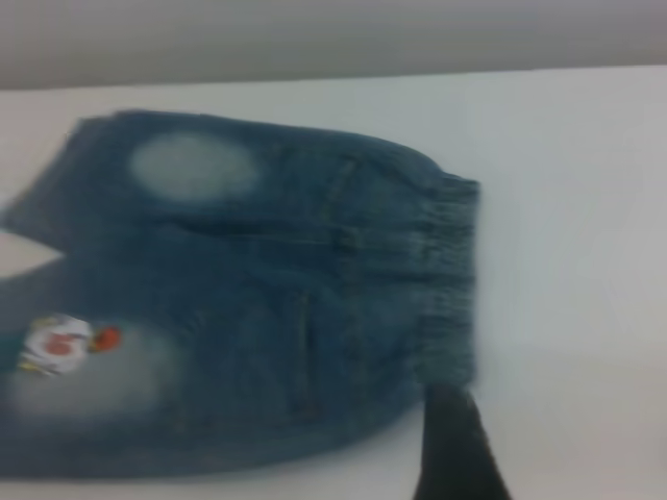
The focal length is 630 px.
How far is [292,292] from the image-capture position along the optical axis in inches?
21.72

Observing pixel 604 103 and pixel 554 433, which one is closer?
pixel 554 433

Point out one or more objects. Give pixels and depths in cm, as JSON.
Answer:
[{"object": "waistband", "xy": [451, 282], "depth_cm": 53.8}]

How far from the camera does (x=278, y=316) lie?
21.28 inches

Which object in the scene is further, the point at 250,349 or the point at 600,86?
the point at 600,86

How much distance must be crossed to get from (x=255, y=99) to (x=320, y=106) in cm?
8.9

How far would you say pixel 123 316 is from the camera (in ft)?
1.908

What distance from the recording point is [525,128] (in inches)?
26.32

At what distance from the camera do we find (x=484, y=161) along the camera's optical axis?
2.127ft

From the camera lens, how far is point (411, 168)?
63.9 cm

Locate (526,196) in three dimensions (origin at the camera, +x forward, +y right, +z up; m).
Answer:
(0.608, 0.189, 0.057)

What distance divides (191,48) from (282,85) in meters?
0.160

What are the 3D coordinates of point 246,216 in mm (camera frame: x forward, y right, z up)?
(628, -81, 39)

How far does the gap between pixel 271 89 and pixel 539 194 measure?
0.365m

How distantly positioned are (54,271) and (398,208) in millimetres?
348

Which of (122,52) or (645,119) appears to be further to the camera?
(122,52)

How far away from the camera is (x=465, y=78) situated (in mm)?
743

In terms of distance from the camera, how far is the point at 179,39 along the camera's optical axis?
0.858 meters
